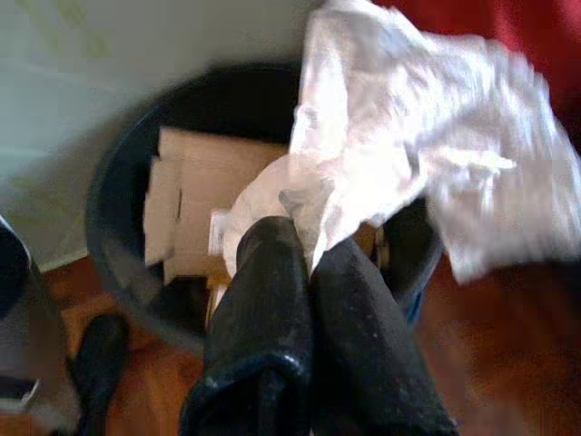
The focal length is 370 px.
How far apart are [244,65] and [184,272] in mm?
222

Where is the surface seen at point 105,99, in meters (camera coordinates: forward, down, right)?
(0.334, -0.105, -0.166)

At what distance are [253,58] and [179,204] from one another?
0.168m

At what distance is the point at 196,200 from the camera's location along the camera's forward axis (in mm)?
379

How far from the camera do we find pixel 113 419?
21.49 inches

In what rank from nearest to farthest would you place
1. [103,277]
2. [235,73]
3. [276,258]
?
[276,258] < [103,277] < [235,73]

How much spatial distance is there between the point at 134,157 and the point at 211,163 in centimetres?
7.4

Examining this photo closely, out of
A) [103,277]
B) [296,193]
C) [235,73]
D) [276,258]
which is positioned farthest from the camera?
[235,73]

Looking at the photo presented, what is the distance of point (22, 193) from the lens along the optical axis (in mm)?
409

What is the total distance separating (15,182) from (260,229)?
42.2 centimetres

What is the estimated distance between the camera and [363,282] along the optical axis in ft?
0.210

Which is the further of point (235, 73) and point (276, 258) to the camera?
point (235, 73)

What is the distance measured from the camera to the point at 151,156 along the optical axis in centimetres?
35.7

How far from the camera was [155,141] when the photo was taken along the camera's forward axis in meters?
0.356

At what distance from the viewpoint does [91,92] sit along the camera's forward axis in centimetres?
32.1

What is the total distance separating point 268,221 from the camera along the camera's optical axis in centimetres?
8.0

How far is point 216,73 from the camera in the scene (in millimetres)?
356

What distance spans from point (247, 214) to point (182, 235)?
30.7 cm

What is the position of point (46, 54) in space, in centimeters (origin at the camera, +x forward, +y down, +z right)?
(27.8, -12.1, -18.3)

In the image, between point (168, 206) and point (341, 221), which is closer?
point (341, 221)

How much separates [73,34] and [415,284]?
1.048ft

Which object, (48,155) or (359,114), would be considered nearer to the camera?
(359,114)

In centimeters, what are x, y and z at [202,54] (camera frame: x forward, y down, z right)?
(33.8, -14.8, -7.8)
